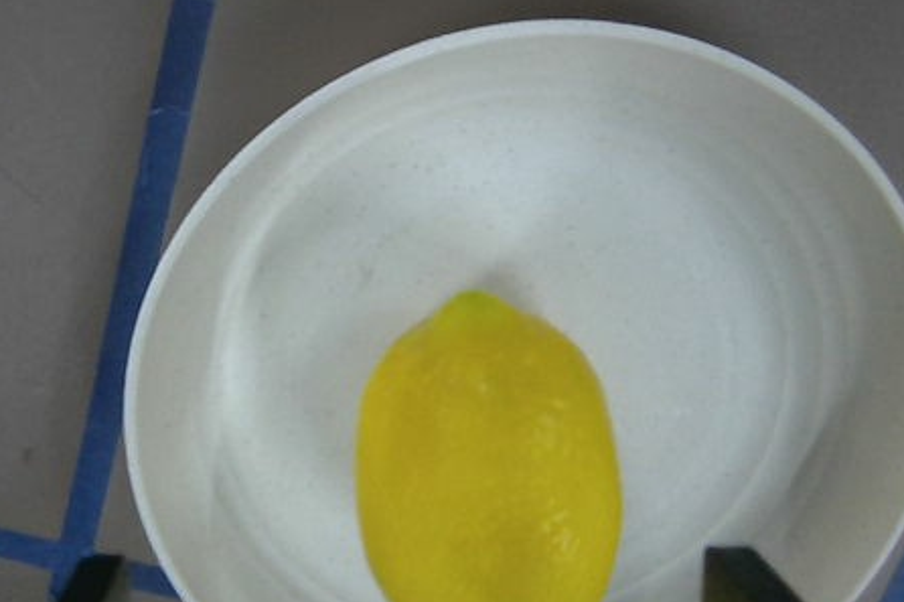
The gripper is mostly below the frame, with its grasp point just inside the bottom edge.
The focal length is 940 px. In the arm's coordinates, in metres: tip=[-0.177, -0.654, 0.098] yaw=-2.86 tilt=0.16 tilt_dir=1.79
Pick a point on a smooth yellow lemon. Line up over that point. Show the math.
Smooth yellow lemon: at (489, 477)
Going straight down, the gripper lands at: (399, 460)
Gap right in the picture ≈ 0.018 m
Gap up in the picture ≈ 0.000 m
Picture right, in the arm's axes = (cos(yaw), sin(yaw)) = (cos(-2.86), sin(-2.86)) = (-0.961, -0.278)
Picture up, in the arm's axes = (-sin(yaw), cos(yaw)) = (0.278, -0.961)
Move = gap right × picture right + gap up × picture up = 0.018 × (-0.961, -0.278) + 0.000 × (0.278, -0.961) = (-0.017, -0.005) m
Goal = tip + move = (-0.177, -0.654) + (-0.017, -0.005) = (-0.194, -0.659) m
Distance to move = √((-0.017)² + (-0.005)²) = 0.018 m
Lined up to begin with (within 0.02 m)? 0.018 < 0.02, so yes
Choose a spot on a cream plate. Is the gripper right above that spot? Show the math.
Cream plate: at (294, 357)
Going straight down, the gripper lands at: (399, 460)
Gap right in the picture ≈ -0.025 m
Gap up in the picture ≈ 0.003 m
Picture right, in the arm's axes = (cos(yaw), sin(yaw)) = (cos(-2.86), sin(-2.86)) = (-0.961, -0.278)
Picture up, in the arm's axes = (-sin(yaw), cos(yaw)) = (0.278, -0.961)
Move = gap right × picture right + gap up × picture up = -0.025 × (-0.961, -0.278) + 0.003 × (0.278, -0.961) = (0.025, 0.004) m
Goal = tip + move = (-0.177, -0.654) + (0.025, 0.004) = (-0.152, -0.650) m
Distance to move = √(0.025² + 0.004²) = 0.025 m
Lined up (within 0.02 m)? 0.025 ≥ 0.02, so no
